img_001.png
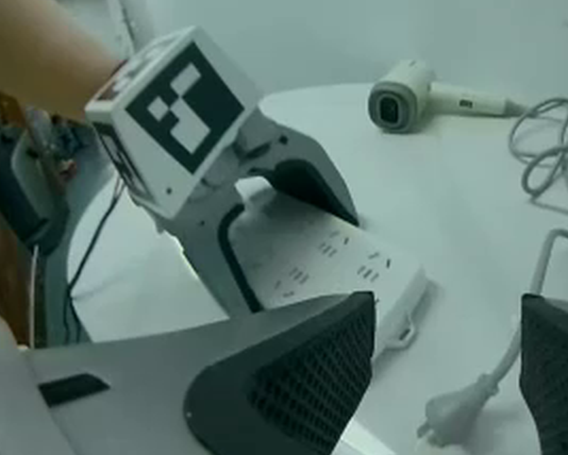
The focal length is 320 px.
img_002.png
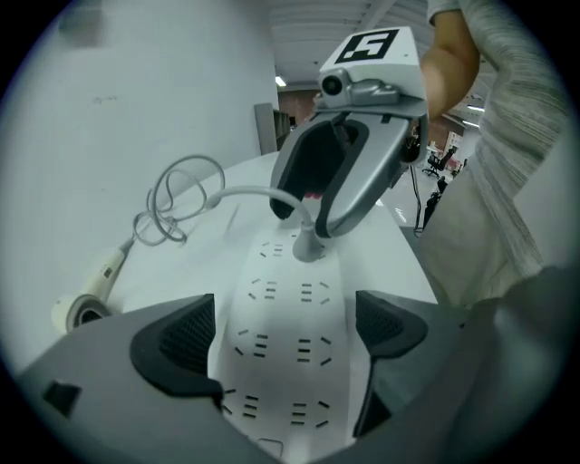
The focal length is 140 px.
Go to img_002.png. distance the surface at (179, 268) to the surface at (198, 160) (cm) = 42.2
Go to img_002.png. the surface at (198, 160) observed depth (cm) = 39.9
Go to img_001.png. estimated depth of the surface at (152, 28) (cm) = 217.1
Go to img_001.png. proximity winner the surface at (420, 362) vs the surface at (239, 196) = surface at (420, 362)
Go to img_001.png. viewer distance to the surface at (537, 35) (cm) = 25.9
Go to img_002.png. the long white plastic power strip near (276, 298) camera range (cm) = 9.9
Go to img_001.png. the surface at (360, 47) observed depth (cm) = 56.5
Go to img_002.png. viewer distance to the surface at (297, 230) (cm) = 15.3
